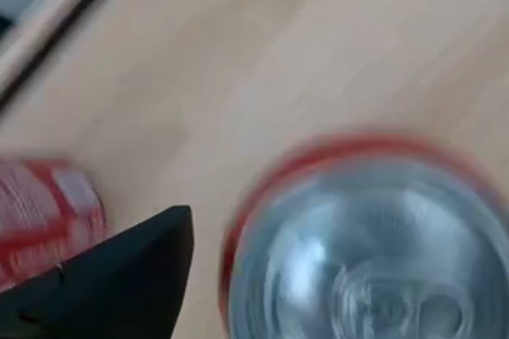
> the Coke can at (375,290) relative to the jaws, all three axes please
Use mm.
right 2 millimeters, down 4 millimeters, back 18 millimeters
